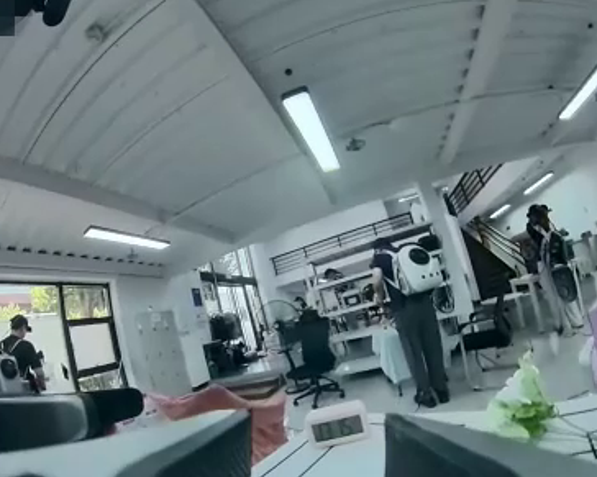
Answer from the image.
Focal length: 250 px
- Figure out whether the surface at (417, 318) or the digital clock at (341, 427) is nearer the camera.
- For the digital clock at (341, 427) versus the surface at (417, 318), closer to the camera is the digital clock at (341, 427).
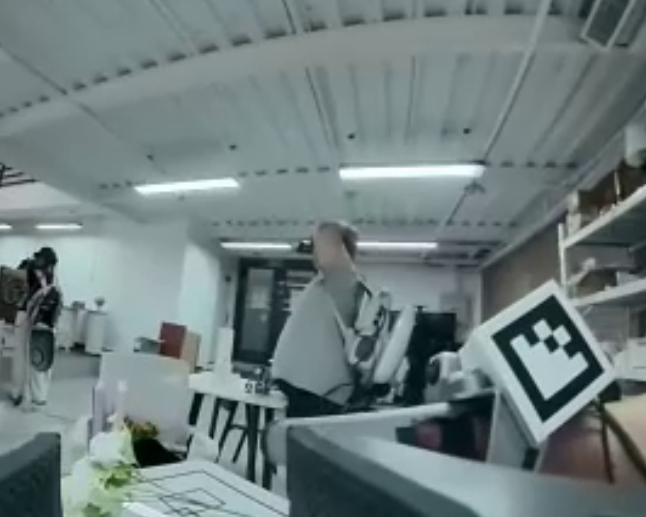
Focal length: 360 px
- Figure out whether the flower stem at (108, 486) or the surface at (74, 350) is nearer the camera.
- For the surface at (74, 350) versus the flower stem at (108, 486), closer to the camera is the flower stem at (108, 486).
